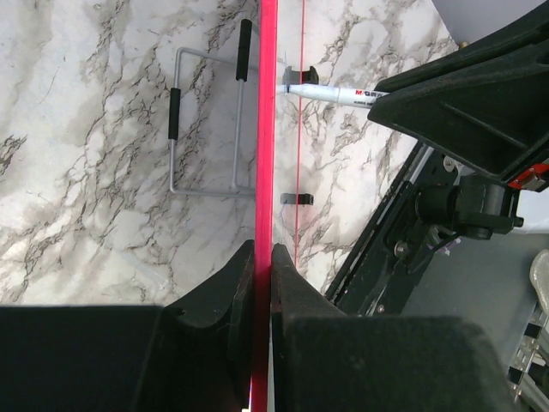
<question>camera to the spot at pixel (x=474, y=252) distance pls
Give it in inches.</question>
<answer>25.0 inches</answer>
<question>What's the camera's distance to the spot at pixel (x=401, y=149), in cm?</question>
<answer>52.6 centimeters</answer>
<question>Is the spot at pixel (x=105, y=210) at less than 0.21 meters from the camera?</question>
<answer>no</answer>
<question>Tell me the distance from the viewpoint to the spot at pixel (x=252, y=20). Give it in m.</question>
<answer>0.393 meters</answer>
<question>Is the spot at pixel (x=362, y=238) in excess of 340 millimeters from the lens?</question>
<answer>yes</answer>
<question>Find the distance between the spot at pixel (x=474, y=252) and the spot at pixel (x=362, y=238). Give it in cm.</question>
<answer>28.8 centimeters</answer>
